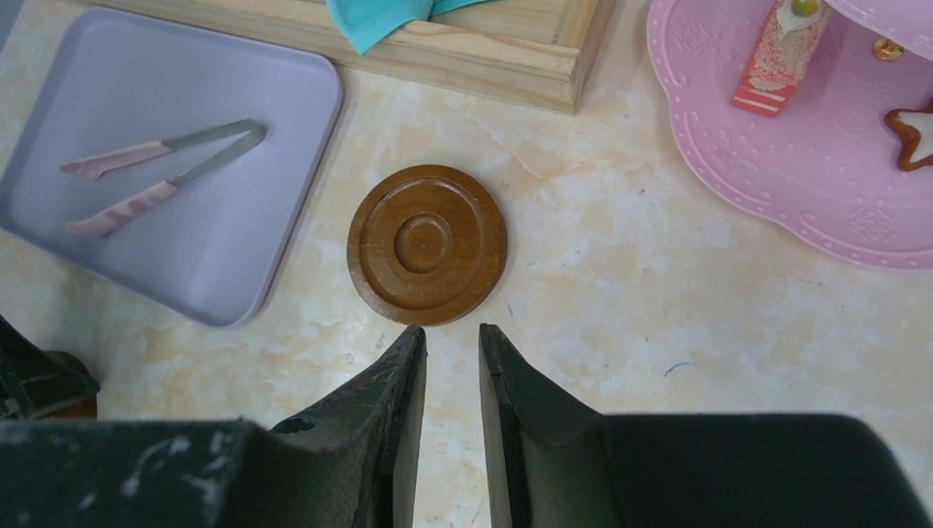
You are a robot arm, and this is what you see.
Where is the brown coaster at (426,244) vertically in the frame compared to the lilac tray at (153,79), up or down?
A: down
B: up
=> A: down
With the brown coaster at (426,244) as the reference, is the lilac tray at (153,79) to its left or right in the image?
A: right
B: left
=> B: left
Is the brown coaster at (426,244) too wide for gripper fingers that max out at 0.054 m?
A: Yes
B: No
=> A: Yes
